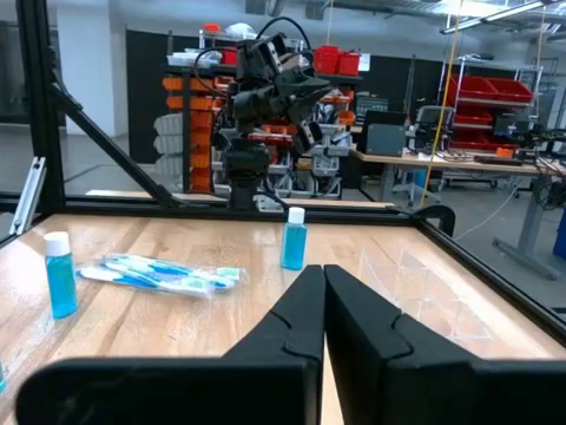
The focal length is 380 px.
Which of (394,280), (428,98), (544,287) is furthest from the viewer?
(428,98)

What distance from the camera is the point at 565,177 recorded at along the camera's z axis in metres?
2.484

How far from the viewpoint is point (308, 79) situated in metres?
0.578

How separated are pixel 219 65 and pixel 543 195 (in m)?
2.591

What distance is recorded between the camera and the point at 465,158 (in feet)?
8.364

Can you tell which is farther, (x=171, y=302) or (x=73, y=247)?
(x=73, y=247)

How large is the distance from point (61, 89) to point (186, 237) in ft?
1.113

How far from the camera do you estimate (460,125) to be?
400.2 centimetres

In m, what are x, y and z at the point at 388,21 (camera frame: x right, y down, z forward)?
(1.371, -2.474, 4.910)

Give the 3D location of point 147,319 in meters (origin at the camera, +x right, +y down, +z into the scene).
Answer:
(-0.152, 0.120, 0.425)

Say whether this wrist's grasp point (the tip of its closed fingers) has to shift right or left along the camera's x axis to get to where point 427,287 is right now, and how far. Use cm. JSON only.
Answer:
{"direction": "right", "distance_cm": 19.9}

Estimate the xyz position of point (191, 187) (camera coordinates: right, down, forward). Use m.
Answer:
(-0.657, -0.182, 2.734)

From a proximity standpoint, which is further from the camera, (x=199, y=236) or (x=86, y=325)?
(x=199, y=236)

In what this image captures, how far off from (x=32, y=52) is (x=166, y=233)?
372 mm

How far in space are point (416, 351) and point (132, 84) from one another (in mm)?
4550

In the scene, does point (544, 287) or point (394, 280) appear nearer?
point (394, 280)

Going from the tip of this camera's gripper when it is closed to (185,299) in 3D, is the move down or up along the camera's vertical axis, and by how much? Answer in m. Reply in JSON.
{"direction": "down", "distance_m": 0.089}

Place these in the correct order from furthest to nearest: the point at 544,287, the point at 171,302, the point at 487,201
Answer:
the point at 487,201 > the point at 544,287 > the point at 171,302

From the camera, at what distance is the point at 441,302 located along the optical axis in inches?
20.12

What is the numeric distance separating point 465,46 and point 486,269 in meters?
5.396

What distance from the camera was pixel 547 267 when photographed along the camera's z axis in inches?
105.31

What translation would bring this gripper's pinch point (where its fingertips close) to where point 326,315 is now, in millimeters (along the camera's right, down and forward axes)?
(-2, 4, -26)

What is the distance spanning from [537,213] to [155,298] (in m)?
3.099

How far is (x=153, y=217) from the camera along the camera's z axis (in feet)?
2.434

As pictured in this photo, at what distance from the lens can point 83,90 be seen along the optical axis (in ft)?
16.802

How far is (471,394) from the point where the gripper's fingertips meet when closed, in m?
0.075

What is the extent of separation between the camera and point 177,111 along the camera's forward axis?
2.706 meters
